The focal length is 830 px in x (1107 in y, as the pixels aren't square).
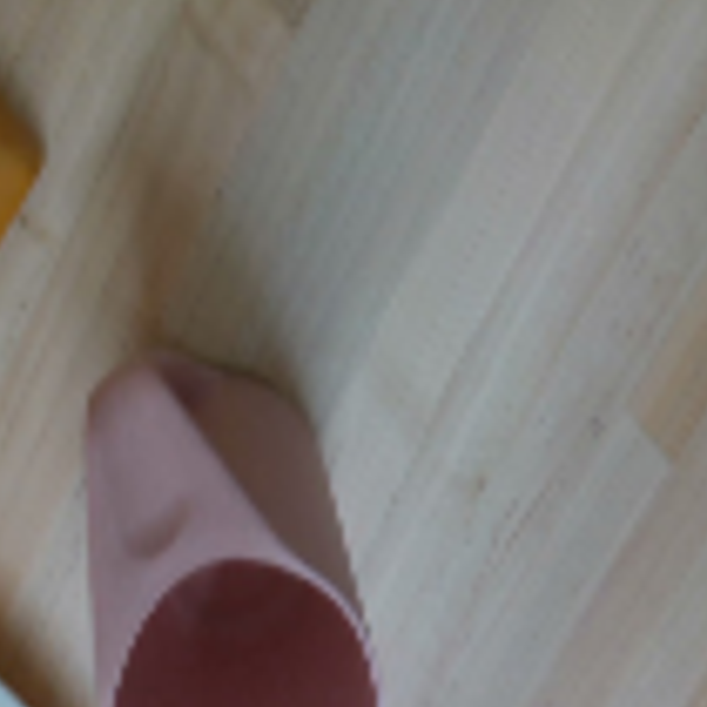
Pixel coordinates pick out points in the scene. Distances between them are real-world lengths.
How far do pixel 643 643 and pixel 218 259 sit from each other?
17.9cm

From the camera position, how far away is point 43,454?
248 mm

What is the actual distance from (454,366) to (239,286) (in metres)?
0.07

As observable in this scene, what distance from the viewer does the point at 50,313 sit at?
0.24 metres

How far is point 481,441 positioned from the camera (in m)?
0.27

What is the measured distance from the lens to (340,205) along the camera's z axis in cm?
24.7

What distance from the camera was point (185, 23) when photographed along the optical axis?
0.757ft

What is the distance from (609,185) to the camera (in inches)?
10.15

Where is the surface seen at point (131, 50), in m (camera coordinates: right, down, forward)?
(-0.061, -0.062, 0.229)

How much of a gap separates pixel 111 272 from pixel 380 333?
0.265ft

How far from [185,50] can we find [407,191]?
70 millimetres

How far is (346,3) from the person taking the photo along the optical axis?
237 millimetres

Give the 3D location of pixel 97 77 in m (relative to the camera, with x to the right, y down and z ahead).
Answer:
(-0.070, -0.056, 0.229)

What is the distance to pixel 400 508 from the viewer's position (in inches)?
10.63
